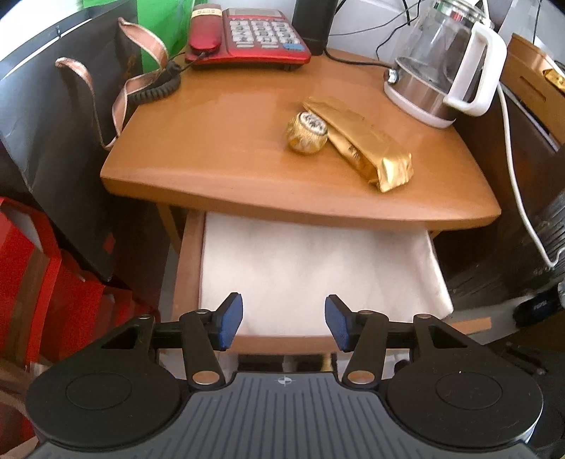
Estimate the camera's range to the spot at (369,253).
About 37.1cm from the camera.
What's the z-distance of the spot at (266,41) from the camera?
About 29.5cm from the camera.
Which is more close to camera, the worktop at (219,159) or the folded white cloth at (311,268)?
the worktop
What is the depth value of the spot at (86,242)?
I'd estimate 23.2cm.
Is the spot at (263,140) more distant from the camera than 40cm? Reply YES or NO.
NO.
